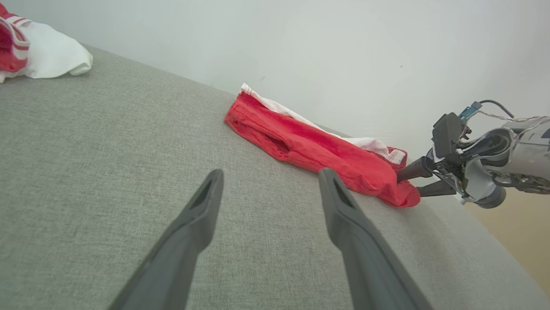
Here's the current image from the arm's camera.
Of the point at [251, 216] and the point at [347, 207], the camera is farther from the point at [251, 216].
Of the point at [206, 291] and the point at [444, 36], the camera is farther from the point at [444, 36].
Of the point at [369, 9] and the point at [133, 188], the camera is farther from the point at [369, 9].
The real-world distance between the point at [369, 9] and the point at [133, 188] is approximately sixty-nine centimetres.
Measured point to point, the point at [444, 36] and the point at [251, 216] are eighty-two centimetres apart.
distance from the point at [347, 207] to the point at [11, 271] is roughly seventeen centimetres
The estimated depth of the point at [11, 271] from the camera is eleven centimetres.
